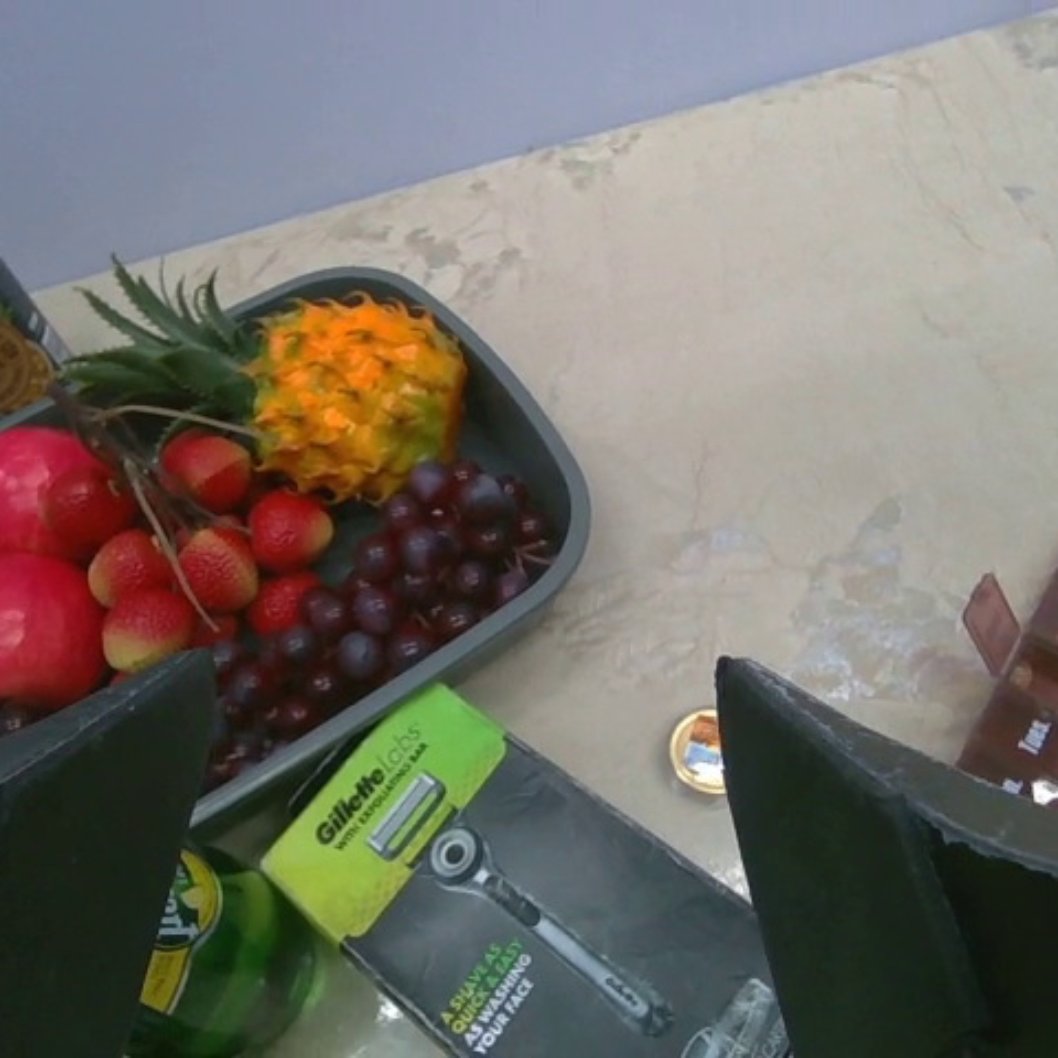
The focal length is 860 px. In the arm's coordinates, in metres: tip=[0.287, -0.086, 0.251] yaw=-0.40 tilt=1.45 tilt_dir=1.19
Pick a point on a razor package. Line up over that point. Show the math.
Razor package: pixel (519, 915)
Where the gripper would land: (555, 907)
Offset right in the image ≈ -0.013 m
Offset up in the image ≈ -0.002 m
Image right, in the arm's axes = (cos(yaw), sin(yaw)) = (cos(-0.40), sin(-0.40)) = (0.921, -0.389)
Image up, in the arm's axes = (-sin(yaw), cos(yaw)) = (0.389, 0.921)
Move = offset right × image right + offset up × image up = -0.013 × (0.921, -0.389) + (-0.002) × (0.389, 0.921) = (-0.013, 0.003) m
Goal = tip + move = (0.287, -0.086) + (-0.013, 0.003) = (0.274, -0.083) m
Distance to move = √((-0.013)² + 0.003²) = 0.013 m
Lined up before the move (within 0.02 m)? 0.013 < 0.02, so yes
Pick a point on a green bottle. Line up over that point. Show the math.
Green bottle: pixel (228, 981)
Where the gripper would land: (555, 907)
Offset right in the image ≈ -0.102 m
Offset up in the image ≈ -0.025 m
Image right, in the arm's axes = (cos(yaw), sin(yaw)) = (cos(-0.40), sin(-0.40)) = (0.921, -0.389)
Image up, in the arm's axes = (-sin(yaw), cos(yaw)) = (0.389, 0.921)
Move = offset right × image right + offset up × image up = -0.102 × (0.921, -0.389) + (-0.025) × (0.389, 0.921) = (-0.104, 0.017) m
Goal = tip + move = (0.287, -0.086) + (-0.104, 0.017) = (0.183, -0.069) m
Distance to move = √((-0.104)² + 0.017²) = 0.105 m
Lined up before the move (within 0.02 m)? 0.105 ≥ 0.02, so no
